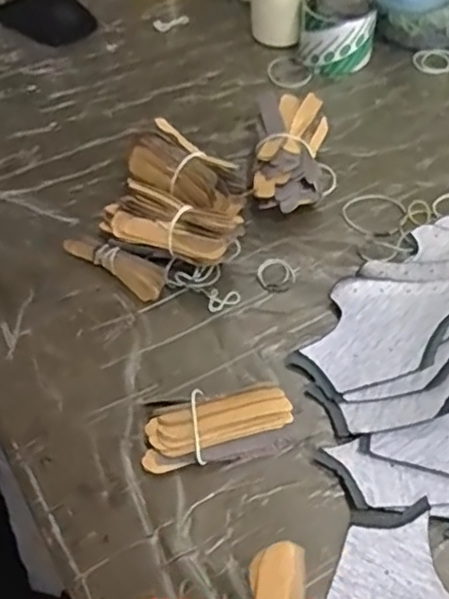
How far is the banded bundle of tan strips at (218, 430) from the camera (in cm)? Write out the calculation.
Edges: (145, 439), (292, 409)
True size ≈ 10.8 cm
Size in the image = √((292 − 145)² + (439 − 409)²) = 150 px
Focal length ≈ 630 px
Distance = focal length × true size / size in the image = 630 × 10.8 / 150 = 45.4 cm
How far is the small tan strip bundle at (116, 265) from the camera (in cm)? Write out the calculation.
Edges: (66, 239), (159, 299)
True size ≈ 9.4 cm
Size in the image = √((159 − 66)² + (299 − 239)²) = 111 px
Distance = focal length × true size / size in the image = 630 × 9.4 / 111 = 53.4 cm
